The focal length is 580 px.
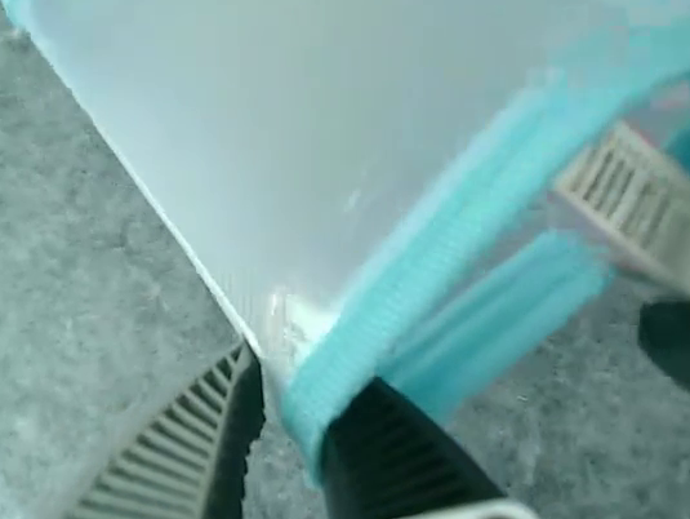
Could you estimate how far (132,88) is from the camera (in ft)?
0.548

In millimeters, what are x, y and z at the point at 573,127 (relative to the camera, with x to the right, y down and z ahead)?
(35, -20, 91)

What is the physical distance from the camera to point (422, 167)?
0.519ft

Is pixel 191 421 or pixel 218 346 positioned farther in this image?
pixel 218 346

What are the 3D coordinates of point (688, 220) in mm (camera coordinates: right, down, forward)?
(67, -8, 115)

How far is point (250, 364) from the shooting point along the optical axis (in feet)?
0.357

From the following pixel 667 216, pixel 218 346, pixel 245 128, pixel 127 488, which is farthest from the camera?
pixel 218 346

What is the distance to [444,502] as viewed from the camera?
0.074 m

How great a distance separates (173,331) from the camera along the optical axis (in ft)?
0.662

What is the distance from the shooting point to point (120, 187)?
0.210m

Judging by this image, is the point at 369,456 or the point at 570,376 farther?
the point at 570,376

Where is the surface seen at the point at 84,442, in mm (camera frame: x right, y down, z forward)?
(-90, 63, 200)

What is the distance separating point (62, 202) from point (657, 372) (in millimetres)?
212

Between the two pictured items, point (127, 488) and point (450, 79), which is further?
point (450, 79)

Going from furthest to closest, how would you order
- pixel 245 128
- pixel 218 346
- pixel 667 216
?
pixel 218 346, pixel 245 128, pixel 667 216

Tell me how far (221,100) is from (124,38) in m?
0.038

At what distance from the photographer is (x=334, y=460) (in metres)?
0.086

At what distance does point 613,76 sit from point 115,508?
0.312ft

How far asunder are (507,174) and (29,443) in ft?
0.625

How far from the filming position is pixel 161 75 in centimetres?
16.8

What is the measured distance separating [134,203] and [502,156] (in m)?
0.152

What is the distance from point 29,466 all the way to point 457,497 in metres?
0.181

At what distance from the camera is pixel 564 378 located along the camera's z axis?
0.191 m
